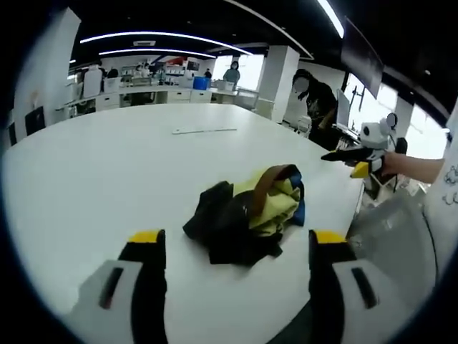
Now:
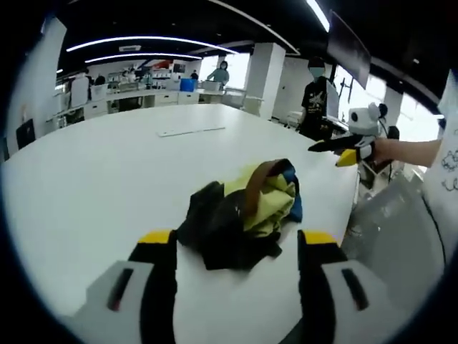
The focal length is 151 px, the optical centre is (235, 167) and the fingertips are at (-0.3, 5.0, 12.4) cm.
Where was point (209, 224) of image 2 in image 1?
[217, 221]
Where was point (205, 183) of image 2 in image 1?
[214, 182]
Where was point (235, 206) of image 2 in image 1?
[243, 206]
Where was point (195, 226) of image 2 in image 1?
[202, 222]
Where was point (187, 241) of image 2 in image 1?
[193, 236]
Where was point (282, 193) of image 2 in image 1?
[287, 197]
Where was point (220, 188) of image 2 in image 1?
[229, 188]
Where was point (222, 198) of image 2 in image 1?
[231, 198]
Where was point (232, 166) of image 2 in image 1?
[242, 168]
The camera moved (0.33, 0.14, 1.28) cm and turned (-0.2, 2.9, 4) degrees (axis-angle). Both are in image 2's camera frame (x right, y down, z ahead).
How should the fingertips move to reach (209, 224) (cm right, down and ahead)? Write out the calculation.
Same point in image 1: (217, 221)
Lens distortion: small
With the camera's turn undone = (217, 221) rotated by (0.2, -2.9, -4) degrees = (213, 222)
Shift in x = 213 - 209 = 4 px, too small to triangulate
Depth ≈ 17.4 cm
Right of the camera ≈ -3.2 cm
Down from the camera ≈ 6.9 cm
Offset = (right, down, depth) - fingertips = (-3.2, 6.9, 17.4) - (-0.3, 5.0, 12.4) = (-2.9, 1.9, 5.0) cm
Is that point where the fingertips would close? no
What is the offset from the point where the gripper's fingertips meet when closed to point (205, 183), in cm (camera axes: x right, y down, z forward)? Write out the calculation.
Same point in image 1: (214, 182)
Lens distortion: small
With the camera's turn undone = (214, 182) rotated by (0.2, -2.9, -4) degrees = (207, 183)
Shift in x = 207 - 205 = 2 px, too small to triangulate
Depth ≈ 30.7 cm
Right of the camera ≈ -6.3 cm
Down from the camera ≈ 3.1 cm
Offset = (right, down, depth) - fingertips = (-6.3, 3.1, 30.7) - (-0.3, 5.0, 12.4) = (-6.0, -1.9, 18.3) cm
Is that point where the fingertips would close? no
